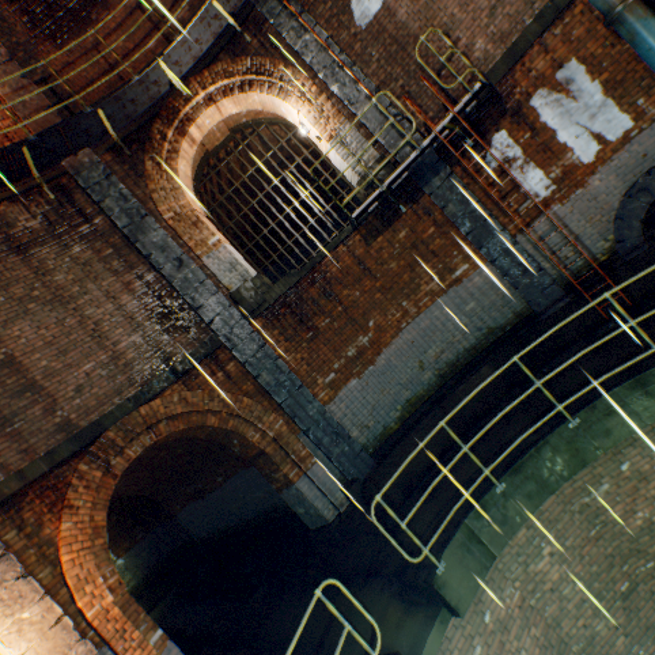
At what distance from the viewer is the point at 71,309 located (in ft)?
28.1

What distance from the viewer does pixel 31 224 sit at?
29.2 ft

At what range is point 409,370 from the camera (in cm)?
990

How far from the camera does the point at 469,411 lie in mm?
8950

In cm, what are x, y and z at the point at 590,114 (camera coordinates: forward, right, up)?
(770, 471, 380)

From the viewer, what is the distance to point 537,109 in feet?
26.5

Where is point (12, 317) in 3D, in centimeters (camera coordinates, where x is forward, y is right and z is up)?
(801, -572, 18)

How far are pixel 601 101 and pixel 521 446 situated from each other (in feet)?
20.1

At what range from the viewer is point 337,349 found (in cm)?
986

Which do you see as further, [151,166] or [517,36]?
[151,166]

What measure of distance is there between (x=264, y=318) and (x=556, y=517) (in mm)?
6609

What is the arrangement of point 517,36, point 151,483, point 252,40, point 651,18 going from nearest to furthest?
1. point 651,18
2. point 517,36
3. point 252,40
4. point 151,483

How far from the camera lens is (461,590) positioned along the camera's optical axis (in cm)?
586

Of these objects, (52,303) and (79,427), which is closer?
(79,427)

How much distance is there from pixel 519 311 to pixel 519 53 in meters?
4.94

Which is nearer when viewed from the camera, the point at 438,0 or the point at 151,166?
the point at 438,0

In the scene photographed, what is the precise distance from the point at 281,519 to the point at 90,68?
11.9m

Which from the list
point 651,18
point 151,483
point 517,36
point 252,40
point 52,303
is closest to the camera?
point 651,18

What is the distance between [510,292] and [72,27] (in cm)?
1130

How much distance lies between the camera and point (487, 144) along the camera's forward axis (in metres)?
8.71

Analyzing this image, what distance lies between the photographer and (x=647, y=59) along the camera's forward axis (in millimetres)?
6491

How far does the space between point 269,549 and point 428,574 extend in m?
7.12

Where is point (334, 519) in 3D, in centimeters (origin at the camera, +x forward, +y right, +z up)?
(895, 16, -396)
